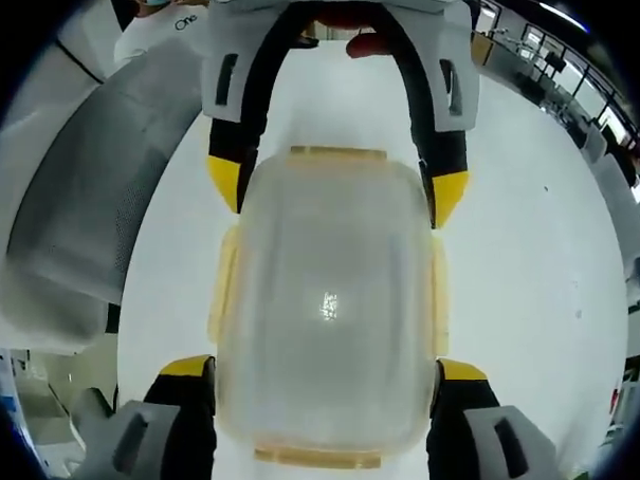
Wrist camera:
Q1. For this image, is the camera closer to pixel (170, 109) or not, when compared with pixel (185, 258)?
A1. Nope

Q2. How far does pixel (451, 195) sit from pixel (257, 239) (inches)? Roughly is fine. Answer in a sentence.
A2. The vector from pixel (257, 239) to pixel (451, 195) has a length of 5 in.

Q3. In this image, is pixel (386, 181) over 20 in away from the camera?
A3. Nope

Q4. For pixel (459, 117) and pixel (156, 270), whose distance to the camera is larger? Answer in a sentence.
A4. Checking pixel (459, 117) against pixel (156, 270), the farther from the camera turns out to be pixel (156, 270).

Q5. is pixel (257, 239) closer than 3.6 in to the camera
A5. Nope

Q6. depth of pixel (451, 195)
In inches, please. Roughly is fine. Answer in a sentence.
A6. Along the camera's viewing axis, pixel (451, 195) is 4 in out.

